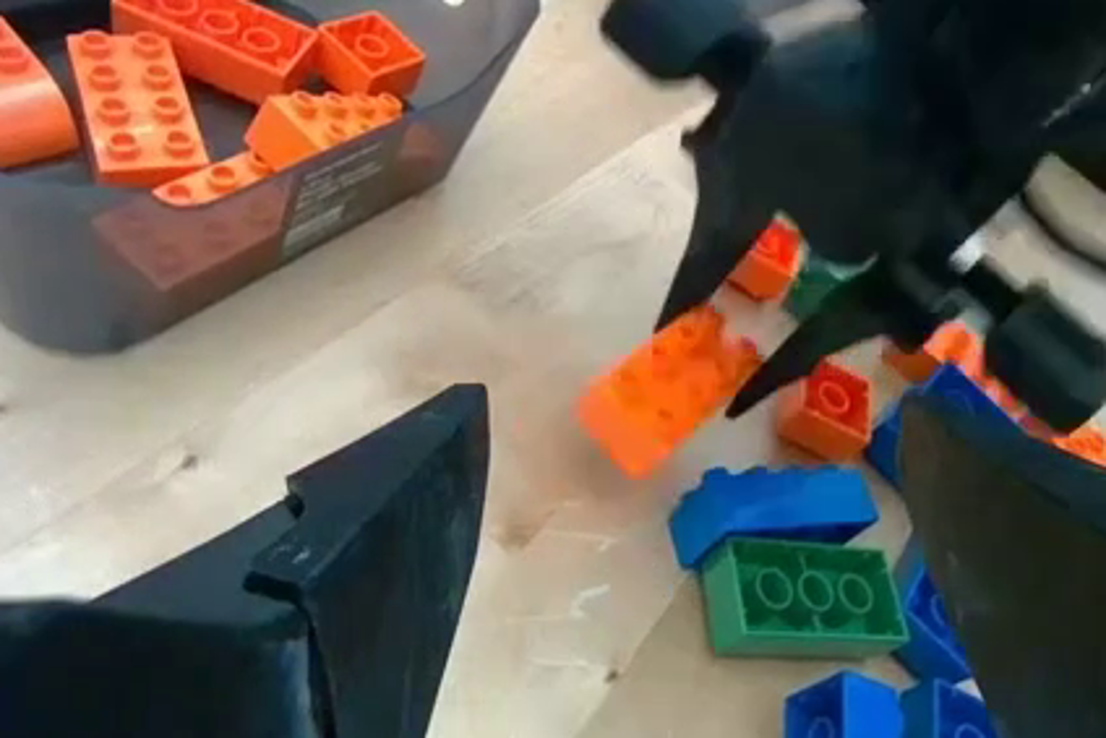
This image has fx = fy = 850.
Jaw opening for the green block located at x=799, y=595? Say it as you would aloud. four centimetres
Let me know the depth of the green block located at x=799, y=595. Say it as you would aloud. twenty-eight centimetres
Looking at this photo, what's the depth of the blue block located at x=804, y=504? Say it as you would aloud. twenty-eight centimetres
